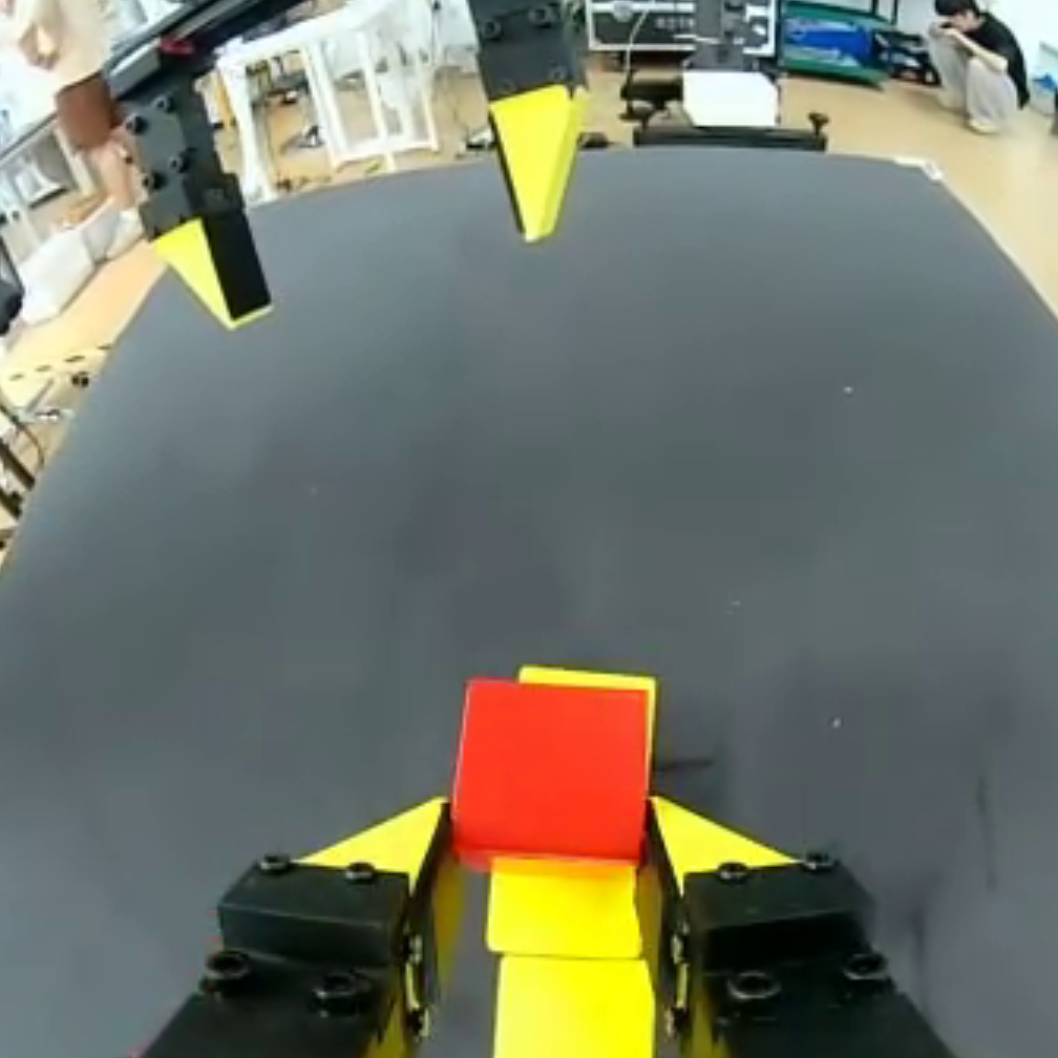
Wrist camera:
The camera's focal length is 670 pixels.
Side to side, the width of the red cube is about 31 millimeters.
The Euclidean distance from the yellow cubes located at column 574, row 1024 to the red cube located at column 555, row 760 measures 55 millimeters.
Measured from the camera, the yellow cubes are 104 millimeters away.
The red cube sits 105 millimeters from the camera.
